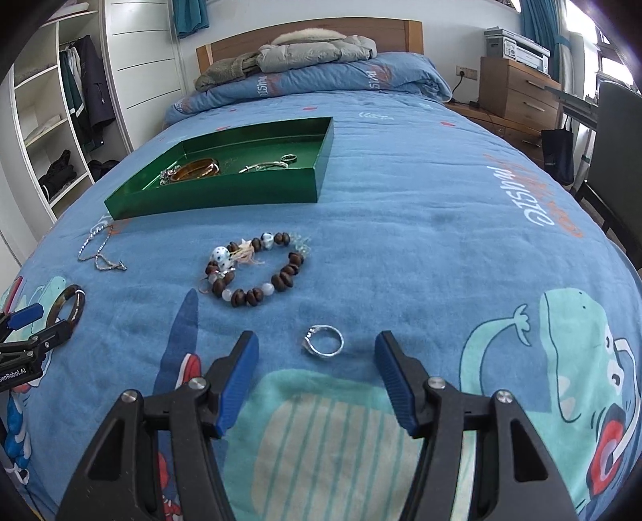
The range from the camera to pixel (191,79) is 133.7 centimetres.
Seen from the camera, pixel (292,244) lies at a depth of 17.6 centimetres.
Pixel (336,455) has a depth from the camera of 8.7 centimetres.
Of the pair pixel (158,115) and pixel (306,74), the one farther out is pixel (158,115).
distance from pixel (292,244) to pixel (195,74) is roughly 213.0 centimetres
